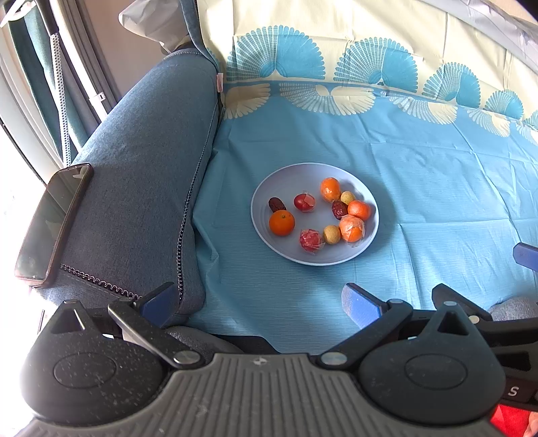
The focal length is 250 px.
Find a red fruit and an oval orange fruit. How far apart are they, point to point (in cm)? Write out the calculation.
Red fruit: at (305, 202), depth: about 38.3 cm
Oval orange fruit: at (282, 220), depth: about 36.2 cm
Gap across the image: about 4.7 cm
Depth gap = 38.3 - 36.2 = 2.1 cm
Distance = sqrt(gap across the image^2 + depth gap^2) = sqrt(4.7^2 + 2.1^2) = 5.1 cm
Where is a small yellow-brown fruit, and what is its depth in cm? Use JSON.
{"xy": [331, 232], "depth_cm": 34.9}
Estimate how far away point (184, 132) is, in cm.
39.5
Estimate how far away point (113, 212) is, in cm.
24.4
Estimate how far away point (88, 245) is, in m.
0.212
